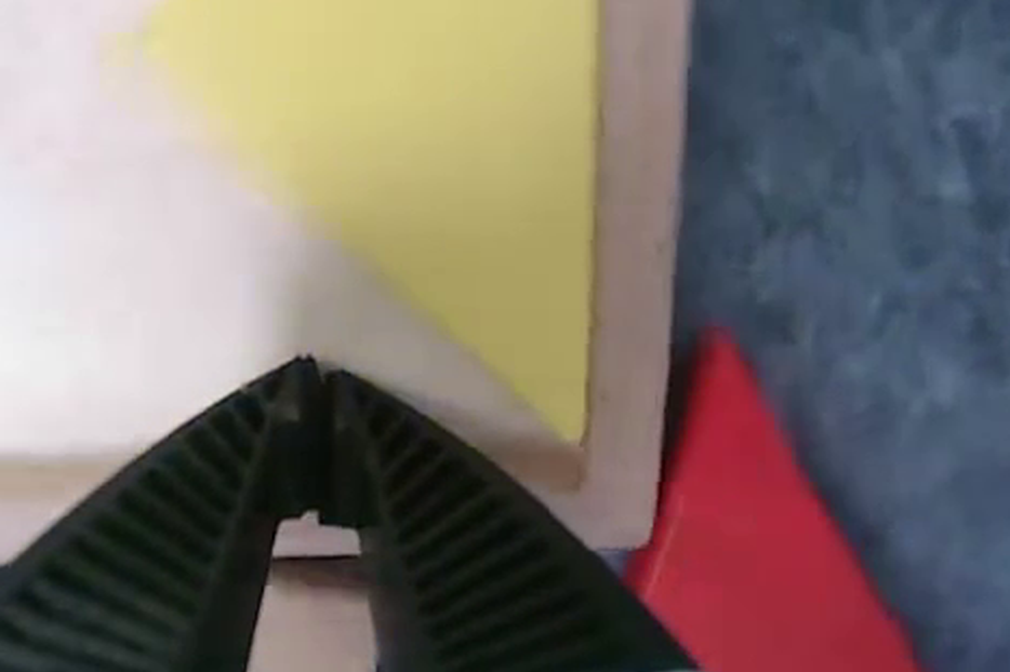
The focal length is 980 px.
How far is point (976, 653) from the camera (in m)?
0.130
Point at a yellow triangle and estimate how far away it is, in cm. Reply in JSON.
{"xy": [420, 44], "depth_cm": 10.6}
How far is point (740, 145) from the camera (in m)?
0.109
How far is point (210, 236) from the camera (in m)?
0.115
